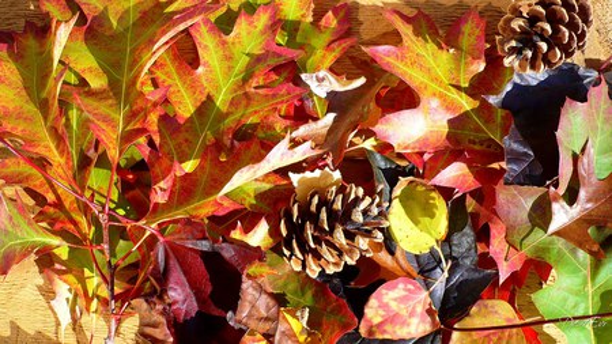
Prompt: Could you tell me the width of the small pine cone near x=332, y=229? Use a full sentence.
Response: For the small pine cone near x=332, y=229, the width is 4.5 cm.

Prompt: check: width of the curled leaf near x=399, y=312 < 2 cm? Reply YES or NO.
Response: NO

